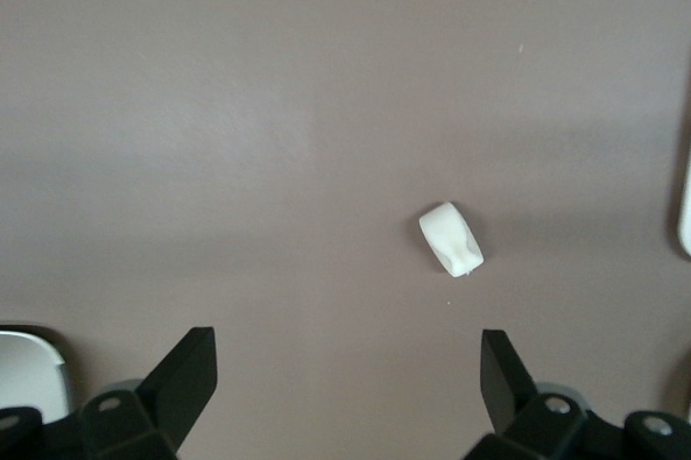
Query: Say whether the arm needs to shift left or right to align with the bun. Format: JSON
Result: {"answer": "right"}
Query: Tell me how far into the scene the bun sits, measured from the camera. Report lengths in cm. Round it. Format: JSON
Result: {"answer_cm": 39}
